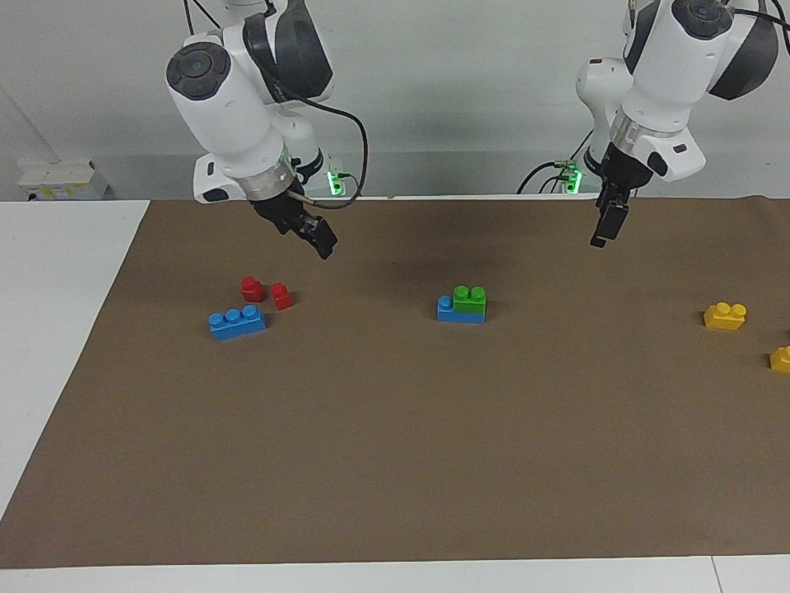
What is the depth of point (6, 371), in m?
0.95
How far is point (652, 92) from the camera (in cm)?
60.4
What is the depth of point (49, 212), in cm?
118.8
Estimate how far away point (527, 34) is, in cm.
155.3
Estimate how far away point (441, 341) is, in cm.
101.2
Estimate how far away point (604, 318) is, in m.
1.05
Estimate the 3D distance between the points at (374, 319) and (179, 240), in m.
0.51
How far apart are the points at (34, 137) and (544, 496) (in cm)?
204.2
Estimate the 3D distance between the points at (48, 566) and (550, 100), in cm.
174.1
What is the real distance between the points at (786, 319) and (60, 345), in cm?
146.8
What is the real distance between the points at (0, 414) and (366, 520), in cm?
69.3
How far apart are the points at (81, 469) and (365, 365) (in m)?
0.50
